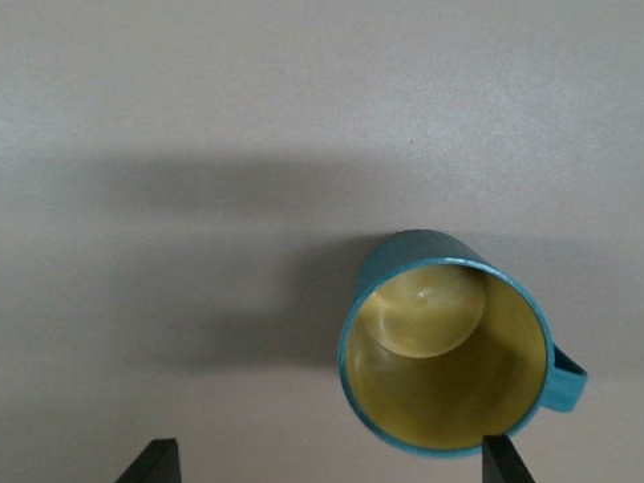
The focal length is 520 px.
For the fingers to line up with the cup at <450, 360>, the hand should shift 5.7 centimeters right.
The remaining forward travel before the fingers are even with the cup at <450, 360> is 11.4 centimeters.
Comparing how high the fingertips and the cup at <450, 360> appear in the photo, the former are lower.
